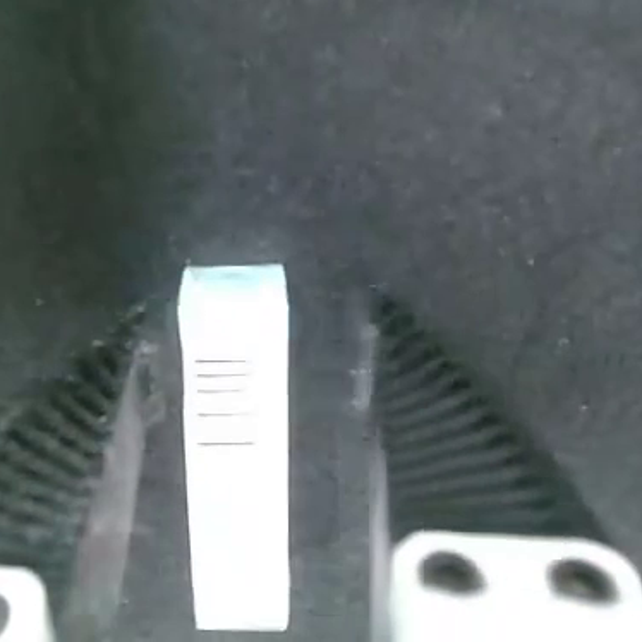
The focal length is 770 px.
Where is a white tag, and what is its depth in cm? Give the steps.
Position in the image: (234, 308)
Edge pixels: (187, 448), (288, 447)
Apparent size = √((288 - 187)² + (448 - 447)²) = 101 px
Actual size ≈ 1.6 cm
Distance = focal length · actual size / apparent size = 770 · 1.6 / 101 = 12.2 cm
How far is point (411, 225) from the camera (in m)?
0.121
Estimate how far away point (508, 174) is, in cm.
11.7
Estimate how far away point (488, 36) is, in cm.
11.0
